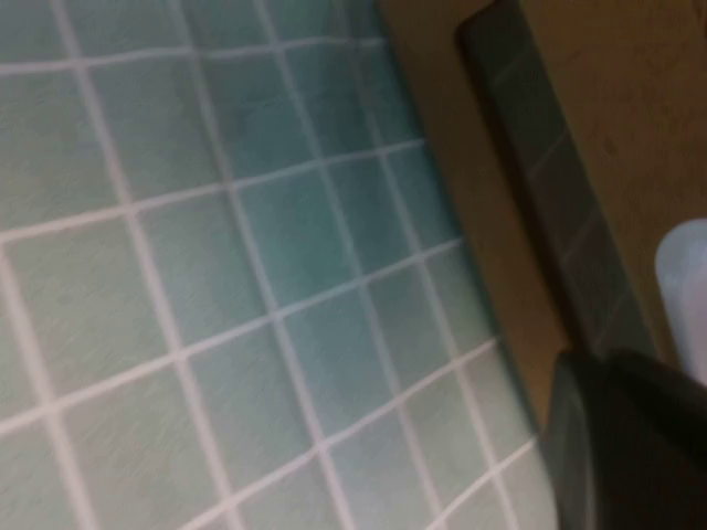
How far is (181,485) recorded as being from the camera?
220mm

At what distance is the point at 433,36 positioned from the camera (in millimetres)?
299

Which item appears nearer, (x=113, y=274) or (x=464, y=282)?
(x=113, y=274)

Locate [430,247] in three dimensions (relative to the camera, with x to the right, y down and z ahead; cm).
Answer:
(4.3, -1.2, 33.3)

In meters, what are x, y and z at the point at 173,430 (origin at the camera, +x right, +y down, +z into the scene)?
(-0.057, 0.053, 0.224)

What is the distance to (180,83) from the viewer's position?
0.867 ft

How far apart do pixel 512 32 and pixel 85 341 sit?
204 millimetres

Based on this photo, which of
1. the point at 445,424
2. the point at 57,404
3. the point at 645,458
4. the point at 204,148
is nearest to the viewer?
the point at 645,458

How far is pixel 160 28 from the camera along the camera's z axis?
266 mm

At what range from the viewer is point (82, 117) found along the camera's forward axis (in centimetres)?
23.4

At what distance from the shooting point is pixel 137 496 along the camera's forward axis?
8.29 inches

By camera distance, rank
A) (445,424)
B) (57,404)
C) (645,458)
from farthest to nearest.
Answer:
(445,424)
(57,404)
(645,458)

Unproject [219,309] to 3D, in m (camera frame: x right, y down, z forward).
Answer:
(-0.047, 0.014, 0.248)

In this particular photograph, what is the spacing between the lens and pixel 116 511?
0.674 feet

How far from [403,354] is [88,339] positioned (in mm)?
140

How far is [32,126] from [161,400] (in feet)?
0.329

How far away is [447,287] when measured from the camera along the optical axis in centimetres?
33.4

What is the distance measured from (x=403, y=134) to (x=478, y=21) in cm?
7.5

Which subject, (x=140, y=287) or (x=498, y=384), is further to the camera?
(x=498, y=384)

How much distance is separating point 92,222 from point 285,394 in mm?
94

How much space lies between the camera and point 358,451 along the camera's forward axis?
0.271 meters
